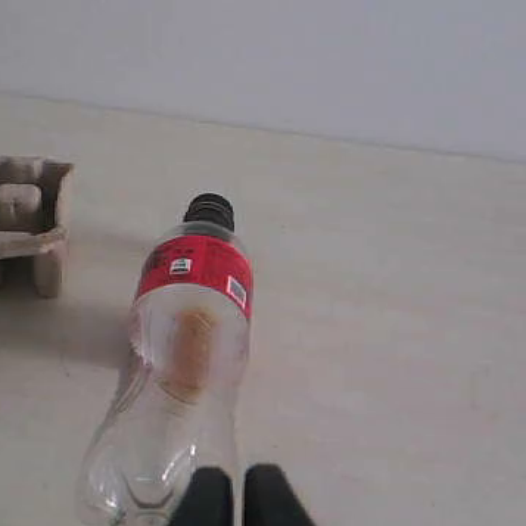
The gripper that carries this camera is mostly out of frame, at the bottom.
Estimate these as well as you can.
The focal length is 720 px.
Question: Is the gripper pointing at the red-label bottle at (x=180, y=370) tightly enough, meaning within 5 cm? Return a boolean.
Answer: false

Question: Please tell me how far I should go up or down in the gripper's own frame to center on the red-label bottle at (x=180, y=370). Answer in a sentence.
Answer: Go 7.5 cm down.

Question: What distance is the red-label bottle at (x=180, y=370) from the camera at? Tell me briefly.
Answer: 35.9 cm from the camera.

